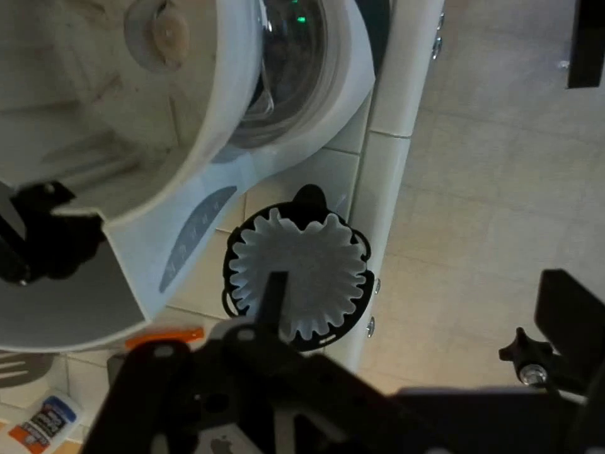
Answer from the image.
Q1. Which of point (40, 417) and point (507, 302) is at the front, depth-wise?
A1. point (40, 417)

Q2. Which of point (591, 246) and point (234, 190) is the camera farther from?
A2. point (591, 246)

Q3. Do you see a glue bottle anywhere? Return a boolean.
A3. true

